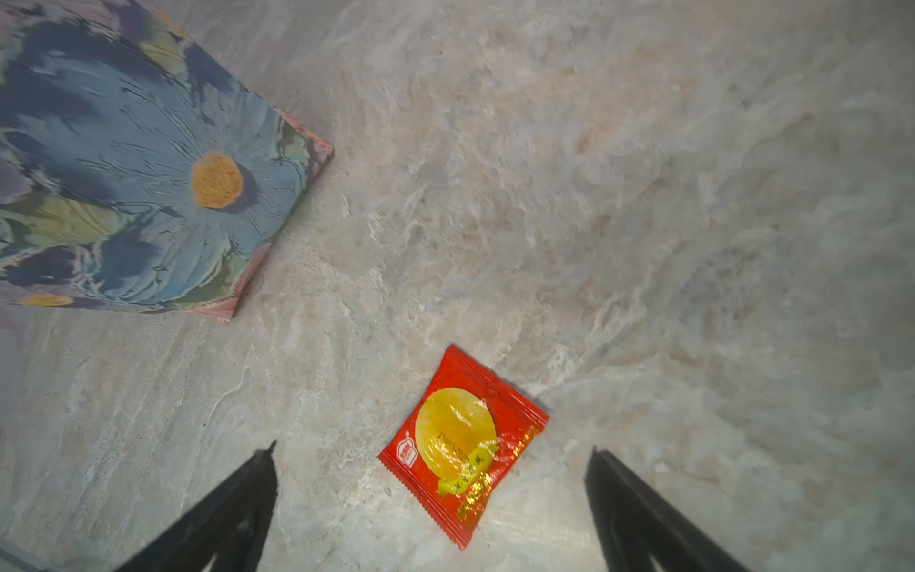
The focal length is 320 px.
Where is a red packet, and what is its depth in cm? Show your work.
Pixel: (472, 425)
Endpoints: (420, 502), (501, 380)
Span in the image = sqrt((501 - 420)^2 + (502 - 380)^2) = 146 px
Physical span ≈ 10.2 cm
Distance = focal length * physical span / span in the image = 320 * 10.2 / 146 = 22.4 cm
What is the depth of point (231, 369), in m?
0.325
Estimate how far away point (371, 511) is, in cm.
25.8
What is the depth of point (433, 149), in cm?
28.8
